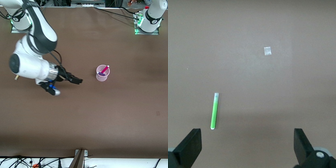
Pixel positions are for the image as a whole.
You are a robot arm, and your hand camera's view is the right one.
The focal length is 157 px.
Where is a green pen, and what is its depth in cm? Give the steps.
Position in the image: (214, 111)
Opposite edges: (212, 129), (217, 92)
Apparent span = √((217 - 212)² + (129 - 92)²) = 37 px
True span ≈ 13.6 cm
Depth = focal length · true span / apparent span = 157 · 13.6 / 37 = 57.7 cm
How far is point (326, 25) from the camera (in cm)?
58.5
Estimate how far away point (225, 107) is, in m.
0.58
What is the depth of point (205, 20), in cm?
57.6
